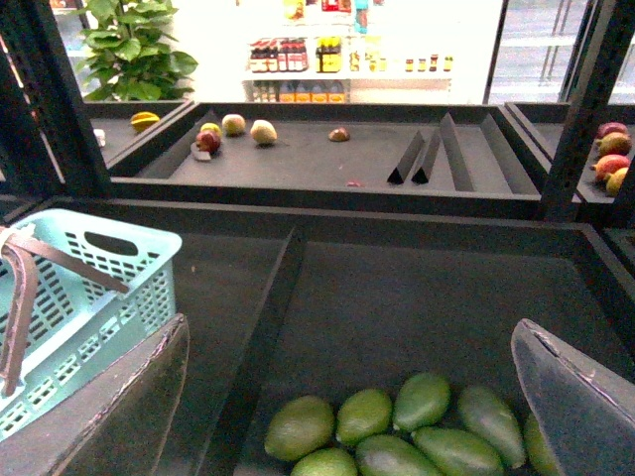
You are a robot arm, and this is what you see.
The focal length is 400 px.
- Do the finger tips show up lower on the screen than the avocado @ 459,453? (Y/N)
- N
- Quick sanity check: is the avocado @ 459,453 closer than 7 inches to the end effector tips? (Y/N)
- N
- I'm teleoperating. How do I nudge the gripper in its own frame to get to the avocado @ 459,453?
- right by 5.9 inches / down by 13.8 inches / forward by 7.2 inches
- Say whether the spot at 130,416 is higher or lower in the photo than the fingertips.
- lower
